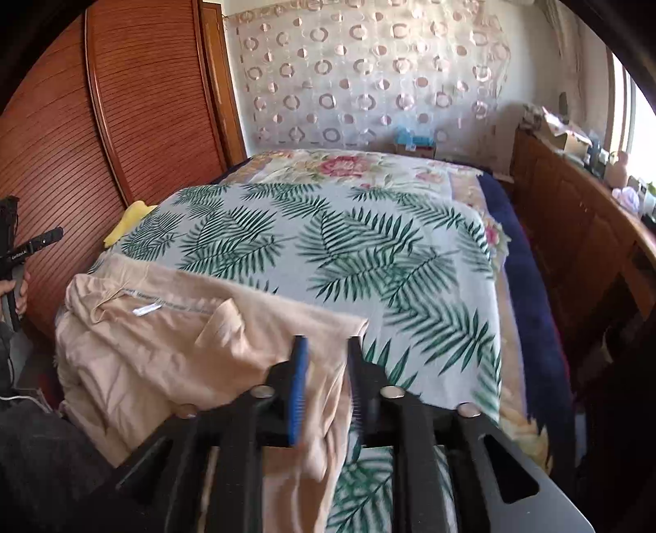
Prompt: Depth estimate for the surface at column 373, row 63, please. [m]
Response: 1.365 m.

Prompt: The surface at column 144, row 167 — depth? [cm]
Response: 83.4 cm.

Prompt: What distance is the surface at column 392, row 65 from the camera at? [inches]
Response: 52.7 in.

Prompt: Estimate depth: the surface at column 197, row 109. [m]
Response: 1.008 m.

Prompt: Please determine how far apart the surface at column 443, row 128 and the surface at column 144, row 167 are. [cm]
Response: 195.8 cm.

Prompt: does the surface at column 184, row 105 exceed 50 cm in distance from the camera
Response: Yes.

